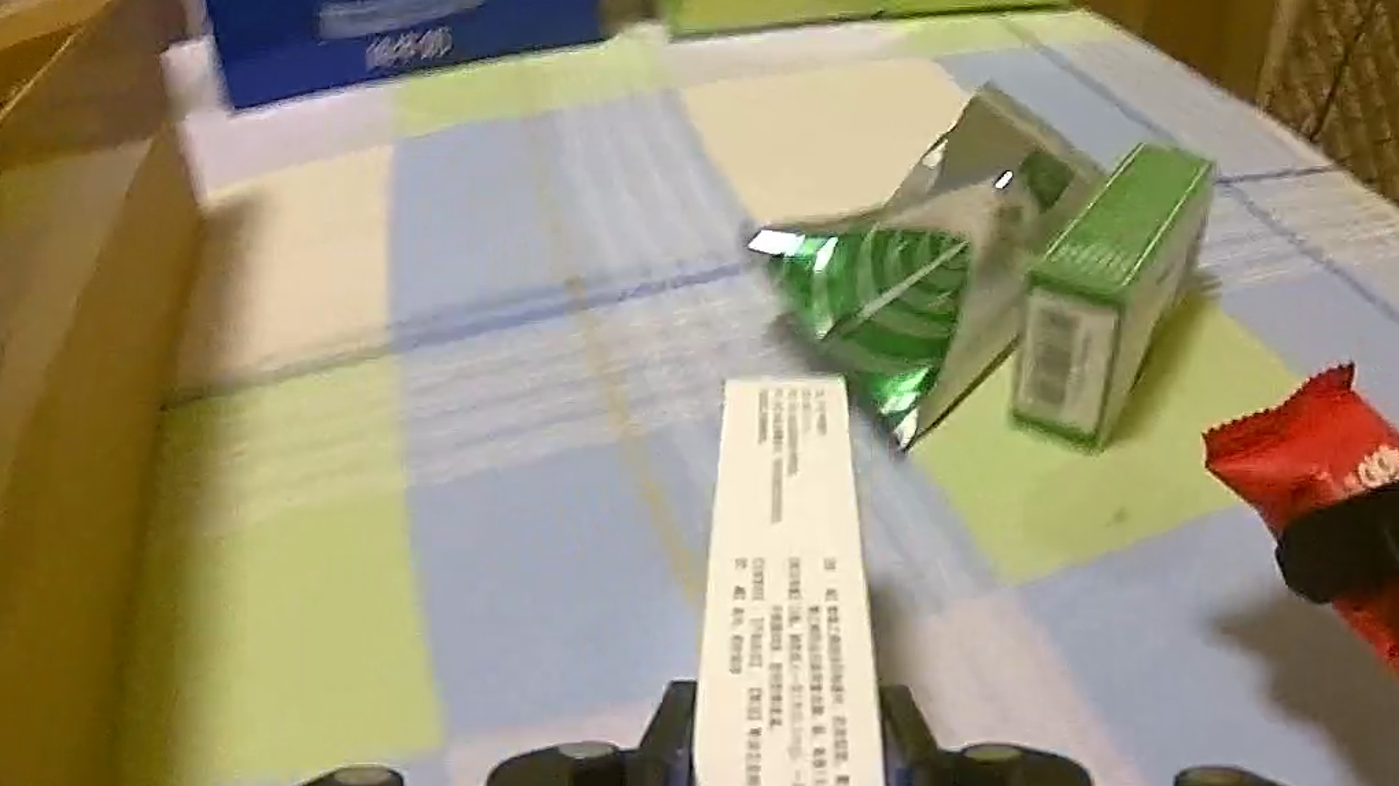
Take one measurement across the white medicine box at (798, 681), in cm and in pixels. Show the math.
Actual size ≈ 2.4 cm
Endpoints: (697, 681), (878, 681)
Size in pixels = 878 − 697 = 181 px
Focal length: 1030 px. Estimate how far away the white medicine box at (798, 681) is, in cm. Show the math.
Depth = focal length × actual size / size in pixels = 1030 × 2.4 / 181 = 13.7 cm
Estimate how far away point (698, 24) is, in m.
0.541
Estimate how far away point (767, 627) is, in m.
0.144
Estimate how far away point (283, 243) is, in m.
0.385
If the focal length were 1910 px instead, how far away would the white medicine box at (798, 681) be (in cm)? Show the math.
Depth = focal length × actual size / size in pixels = 1910 × 2.4 / 181 = 25.3 cm
